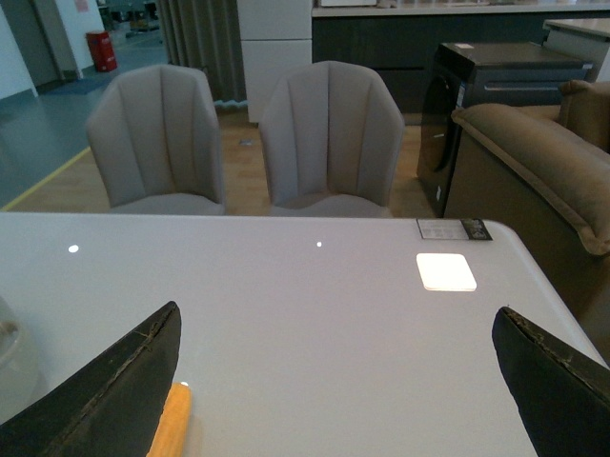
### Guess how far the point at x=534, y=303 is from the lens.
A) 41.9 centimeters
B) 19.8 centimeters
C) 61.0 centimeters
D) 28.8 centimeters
C

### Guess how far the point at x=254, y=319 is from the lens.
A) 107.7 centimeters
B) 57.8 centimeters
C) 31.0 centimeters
B

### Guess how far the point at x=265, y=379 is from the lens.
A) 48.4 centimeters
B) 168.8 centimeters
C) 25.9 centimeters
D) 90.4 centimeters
A

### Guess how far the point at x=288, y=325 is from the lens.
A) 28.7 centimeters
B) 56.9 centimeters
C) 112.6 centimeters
B

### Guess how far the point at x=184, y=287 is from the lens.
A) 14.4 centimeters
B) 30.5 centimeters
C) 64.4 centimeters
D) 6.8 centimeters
C

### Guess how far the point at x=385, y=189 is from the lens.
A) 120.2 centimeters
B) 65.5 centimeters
A

